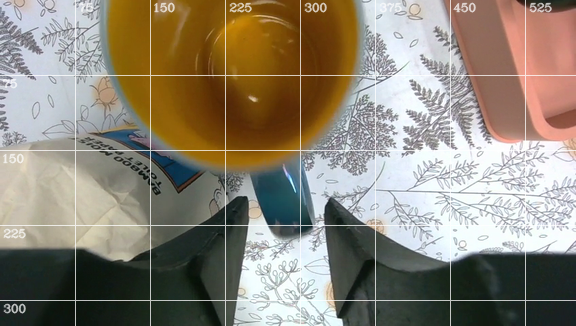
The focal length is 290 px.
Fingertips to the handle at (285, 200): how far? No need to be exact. 3 cm.
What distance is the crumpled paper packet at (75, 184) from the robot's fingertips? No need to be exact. 9 cm.
